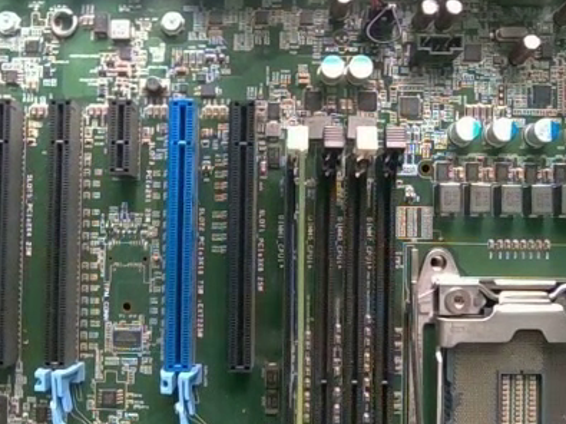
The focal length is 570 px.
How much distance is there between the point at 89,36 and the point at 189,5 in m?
0.04

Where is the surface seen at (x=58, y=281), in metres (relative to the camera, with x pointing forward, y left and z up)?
(0.192, 0.078, -0.024)

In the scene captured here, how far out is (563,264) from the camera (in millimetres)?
198

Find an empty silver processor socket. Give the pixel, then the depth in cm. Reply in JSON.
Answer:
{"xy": [525, 383], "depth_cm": 19.3}

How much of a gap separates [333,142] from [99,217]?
8.6 centimetres

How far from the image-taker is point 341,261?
196mm

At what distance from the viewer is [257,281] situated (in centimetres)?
19.7

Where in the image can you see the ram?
(301,311)

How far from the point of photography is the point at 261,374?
0.638 feet

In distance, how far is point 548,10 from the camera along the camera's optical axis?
0.20 meters

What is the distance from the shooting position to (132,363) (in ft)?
0.64

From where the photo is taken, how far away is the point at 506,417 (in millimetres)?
192

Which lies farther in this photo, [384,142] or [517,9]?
[517,9]

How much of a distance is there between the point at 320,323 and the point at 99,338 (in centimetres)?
7.7

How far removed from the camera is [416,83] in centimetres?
20.2

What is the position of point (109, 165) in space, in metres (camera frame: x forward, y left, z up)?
(0.199, 0.061, 0.016)

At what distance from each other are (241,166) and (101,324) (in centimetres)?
7.4
